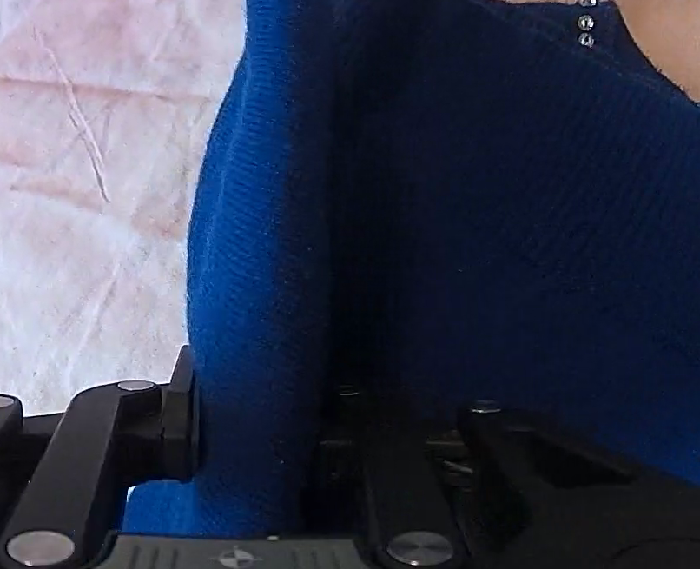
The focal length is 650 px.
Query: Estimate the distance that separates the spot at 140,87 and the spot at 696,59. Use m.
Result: 0.222 m.
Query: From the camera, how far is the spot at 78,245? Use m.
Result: 0.248 m.
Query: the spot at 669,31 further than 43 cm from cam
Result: Nope.
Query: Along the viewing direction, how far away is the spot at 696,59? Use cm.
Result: 17.6 cm.
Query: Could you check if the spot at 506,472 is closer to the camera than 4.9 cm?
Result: Nope.
